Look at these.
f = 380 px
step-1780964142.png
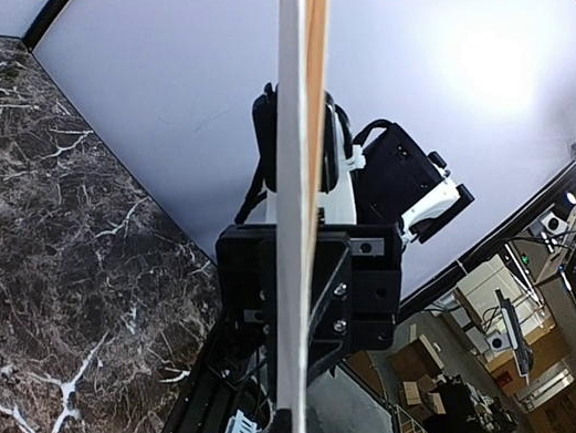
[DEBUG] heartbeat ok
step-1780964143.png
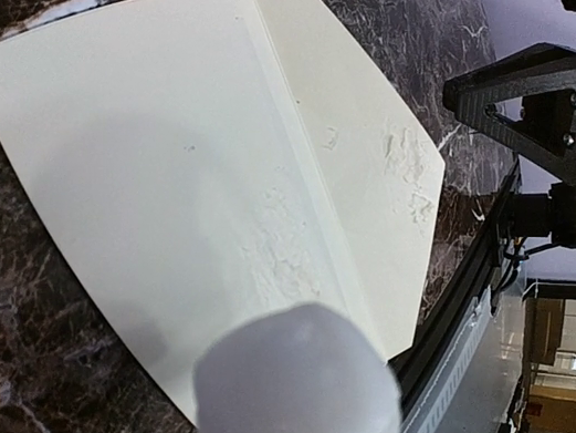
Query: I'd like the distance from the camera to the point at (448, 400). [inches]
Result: 12.2
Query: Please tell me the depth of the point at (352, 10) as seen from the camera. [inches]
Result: 7.7
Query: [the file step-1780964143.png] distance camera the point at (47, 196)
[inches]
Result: 3.4
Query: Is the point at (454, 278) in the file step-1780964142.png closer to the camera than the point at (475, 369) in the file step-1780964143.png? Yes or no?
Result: no
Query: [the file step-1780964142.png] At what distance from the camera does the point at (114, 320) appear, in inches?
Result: 16.8
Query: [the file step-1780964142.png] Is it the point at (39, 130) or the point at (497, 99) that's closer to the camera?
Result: point at (39, 130)
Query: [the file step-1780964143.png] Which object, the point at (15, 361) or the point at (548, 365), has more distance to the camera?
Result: point at (548, 365)
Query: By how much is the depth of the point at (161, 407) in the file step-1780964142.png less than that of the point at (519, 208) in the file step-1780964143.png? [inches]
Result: 2.8
